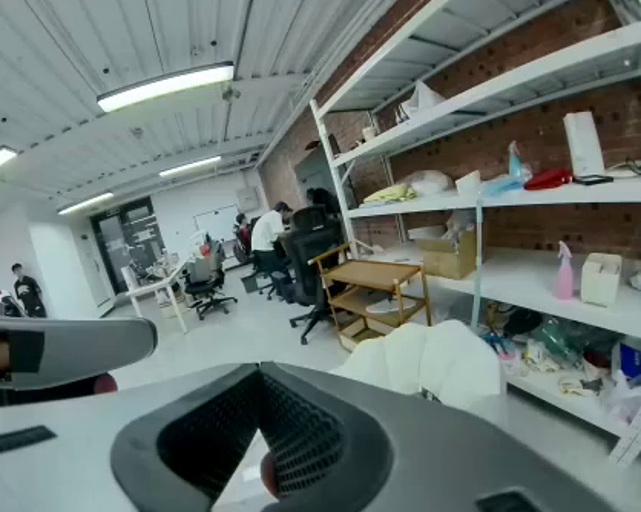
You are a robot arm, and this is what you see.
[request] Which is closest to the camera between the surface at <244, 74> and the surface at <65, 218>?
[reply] the surface at <244, 74>
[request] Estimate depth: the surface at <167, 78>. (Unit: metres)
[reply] approximately 1.28m
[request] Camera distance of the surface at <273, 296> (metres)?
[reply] approximately 3.28m
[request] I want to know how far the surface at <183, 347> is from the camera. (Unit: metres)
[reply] approximately 2.23m
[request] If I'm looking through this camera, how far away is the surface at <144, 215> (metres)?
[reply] approximately 4.08m
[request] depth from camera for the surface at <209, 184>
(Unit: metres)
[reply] approximately 4.52m
